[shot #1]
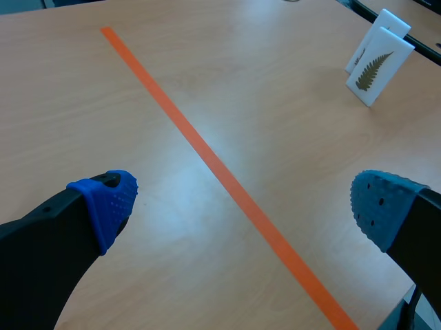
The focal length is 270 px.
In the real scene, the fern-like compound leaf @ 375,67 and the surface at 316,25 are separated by 8.0 inches, point to point.
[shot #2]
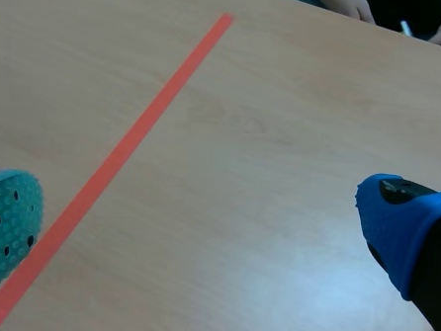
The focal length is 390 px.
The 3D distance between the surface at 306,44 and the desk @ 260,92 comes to 5.1 inches.
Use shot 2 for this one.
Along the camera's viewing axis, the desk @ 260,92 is 19.6 inches out.
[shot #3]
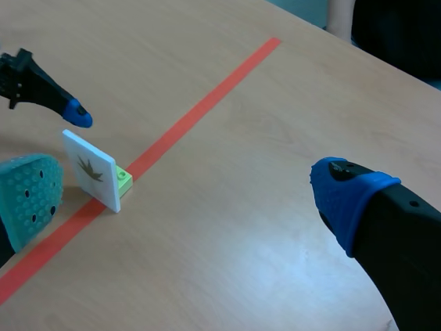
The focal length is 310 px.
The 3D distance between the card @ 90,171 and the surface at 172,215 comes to 4.0 inches.
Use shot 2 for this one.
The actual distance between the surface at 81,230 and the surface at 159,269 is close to 3.4 inches.
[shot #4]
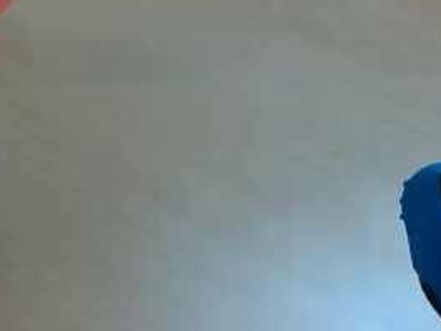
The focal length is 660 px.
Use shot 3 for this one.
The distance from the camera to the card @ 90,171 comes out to 11.8 inches.
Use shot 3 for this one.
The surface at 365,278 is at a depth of 13.5 inches.
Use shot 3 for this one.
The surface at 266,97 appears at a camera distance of 18.5 inches.
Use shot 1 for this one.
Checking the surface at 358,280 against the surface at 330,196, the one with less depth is the surface at 358,280.
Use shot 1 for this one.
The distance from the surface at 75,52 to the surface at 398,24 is 19.3 inches.
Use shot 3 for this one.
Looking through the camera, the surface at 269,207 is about 14.6 inches away.
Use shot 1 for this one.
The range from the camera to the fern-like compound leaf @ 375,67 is 16.8 inches.
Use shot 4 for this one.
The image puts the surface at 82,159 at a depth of 12.8 inches.
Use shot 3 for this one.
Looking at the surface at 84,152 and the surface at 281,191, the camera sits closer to the surface at 84,152.
